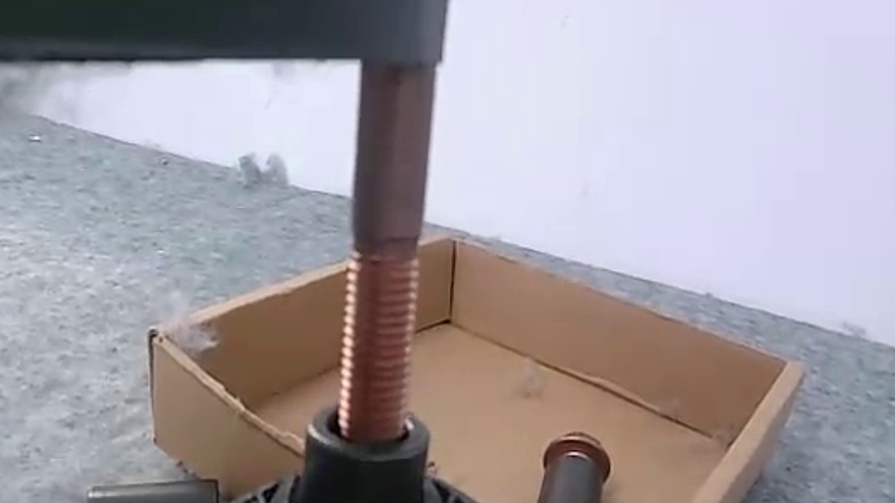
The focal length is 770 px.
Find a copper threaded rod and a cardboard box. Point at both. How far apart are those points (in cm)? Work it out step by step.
Copper threaded rod: at (396, 92), depth ≈ 10.1 cm
Cardboard box: at (529, 357), depth ≈ 34.3 cm
Difference across the image ≈ 7.7 cm
Depth difference = 34.3 - 10.1 = 24.2 cm
Total distance = sqrt(difference across the image^2 + depth difference^2) = sqrt(7.7^2 + 24.2^2) = 25.4 cm
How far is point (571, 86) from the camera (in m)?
0.435
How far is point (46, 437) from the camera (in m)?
0.272
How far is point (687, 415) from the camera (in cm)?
30.0
